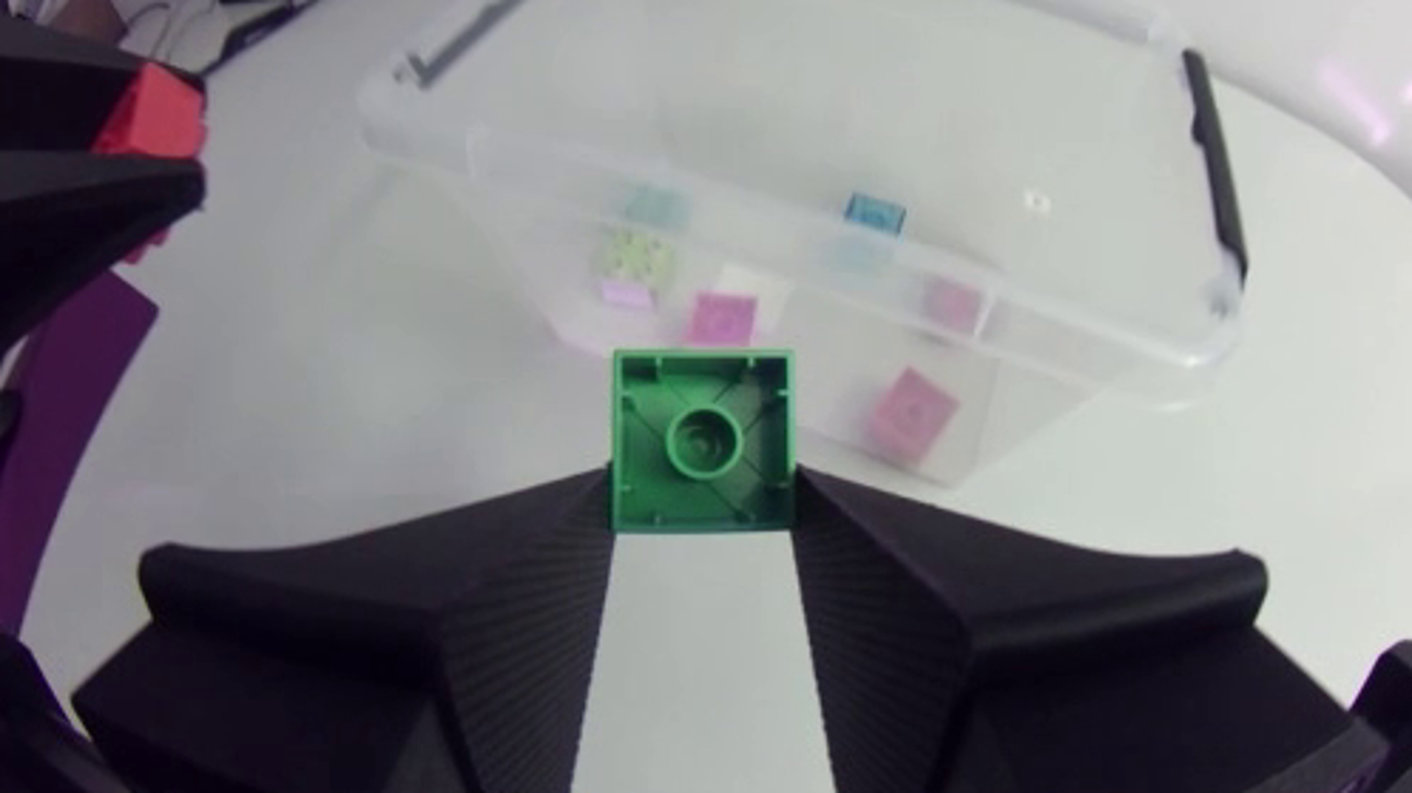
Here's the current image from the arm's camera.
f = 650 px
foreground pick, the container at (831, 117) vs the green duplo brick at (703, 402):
green duplo brick
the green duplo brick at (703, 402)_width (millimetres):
31
